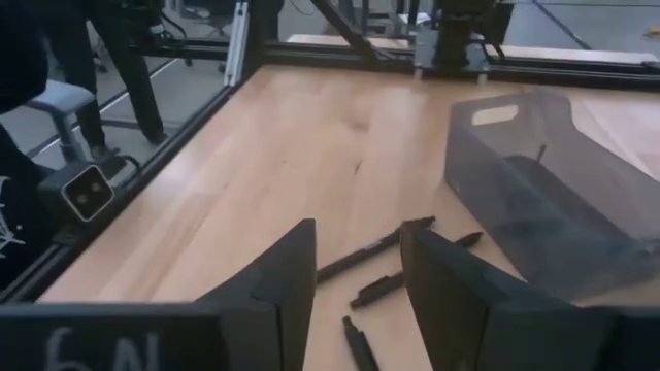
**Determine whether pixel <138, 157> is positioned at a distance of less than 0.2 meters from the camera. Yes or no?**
no

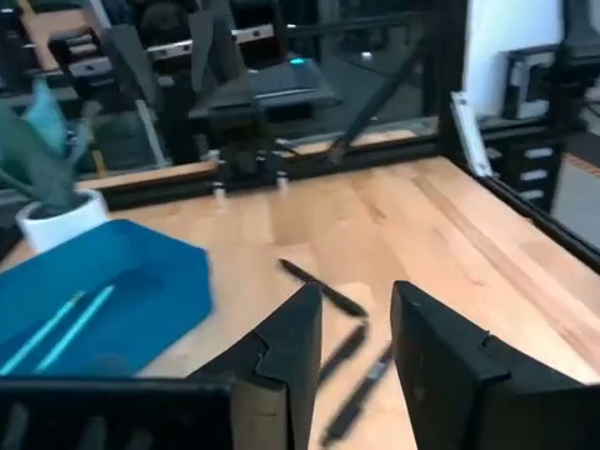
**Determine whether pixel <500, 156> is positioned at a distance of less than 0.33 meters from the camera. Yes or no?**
no

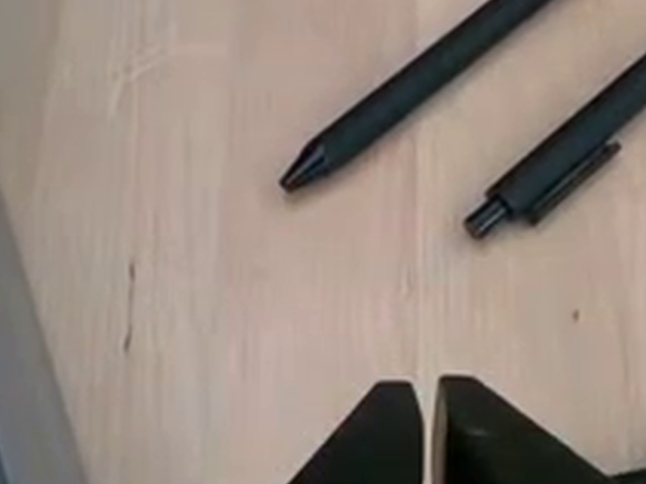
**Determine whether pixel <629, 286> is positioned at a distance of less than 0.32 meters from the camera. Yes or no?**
yes

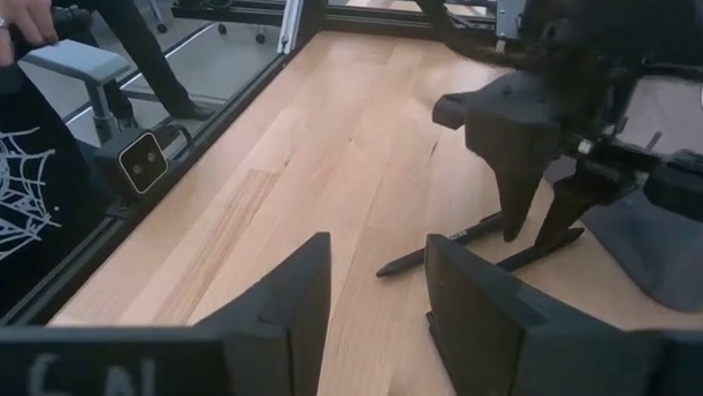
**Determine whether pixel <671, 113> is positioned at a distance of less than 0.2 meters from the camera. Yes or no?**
no

